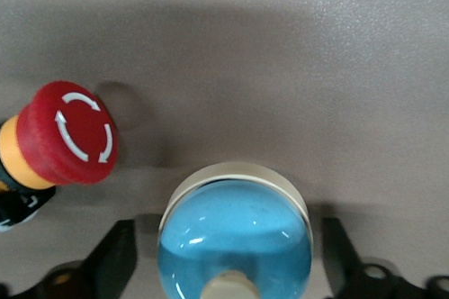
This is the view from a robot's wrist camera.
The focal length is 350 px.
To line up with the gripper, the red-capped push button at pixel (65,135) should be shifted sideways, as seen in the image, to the right.
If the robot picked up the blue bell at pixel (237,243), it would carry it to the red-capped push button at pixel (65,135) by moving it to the left in the frame.
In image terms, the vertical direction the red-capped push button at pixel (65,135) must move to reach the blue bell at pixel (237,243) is down.
